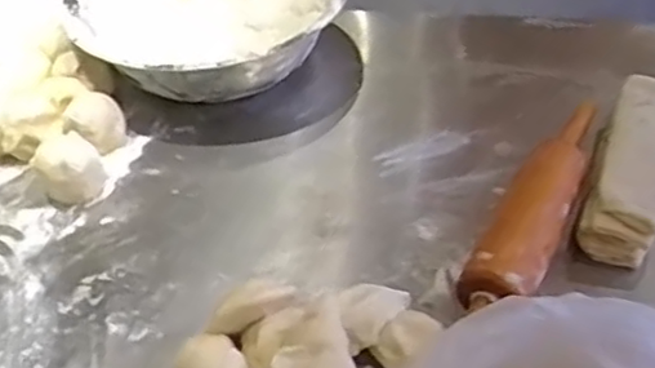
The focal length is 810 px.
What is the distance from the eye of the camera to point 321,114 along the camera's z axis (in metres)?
0.80

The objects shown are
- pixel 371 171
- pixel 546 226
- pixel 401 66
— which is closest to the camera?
pixel 546 226

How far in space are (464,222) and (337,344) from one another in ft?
0.61

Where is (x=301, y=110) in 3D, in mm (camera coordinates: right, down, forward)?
(-26, -73, 810)

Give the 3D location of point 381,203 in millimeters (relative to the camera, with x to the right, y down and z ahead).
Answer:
(46, 17, 698)

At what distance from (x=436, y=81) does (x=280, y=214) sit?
8.99 inches

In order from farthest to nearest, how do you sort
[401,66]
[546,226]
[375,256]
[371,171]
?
1. [401,66]
2. [371,171]
3. [375,256]
4. [546,226]

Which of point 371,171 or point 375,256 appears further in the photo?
point 371,171

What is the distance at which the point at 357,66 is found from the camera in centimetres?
85.0

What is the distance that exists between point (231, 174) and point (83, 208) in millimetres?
133

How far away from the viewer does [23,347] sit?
60.9 centimetres

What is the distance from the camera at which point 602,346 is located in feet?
1.50

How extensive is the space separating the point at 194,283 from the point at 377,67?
0.32 m

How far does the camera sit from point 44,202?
73.1 cm

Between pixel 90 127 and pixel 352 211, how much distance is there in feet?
0.84

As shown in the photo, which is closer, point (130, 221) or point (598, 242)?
point (598, 242)

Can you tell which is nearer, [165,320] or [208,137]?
[165,320]

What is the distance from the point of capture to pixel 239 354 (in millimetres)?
545

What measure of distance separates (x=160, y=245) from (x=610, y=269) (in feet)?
1.19

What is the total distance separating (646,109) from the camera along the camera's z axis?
683 mm

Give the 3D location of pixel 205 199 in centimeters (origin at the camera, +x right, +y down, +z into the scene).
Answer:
(-10.7, 1.4, 72.0)

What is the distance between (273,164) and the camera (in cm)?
75.2

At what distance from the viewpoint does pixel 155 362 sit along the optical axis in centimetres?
59.1
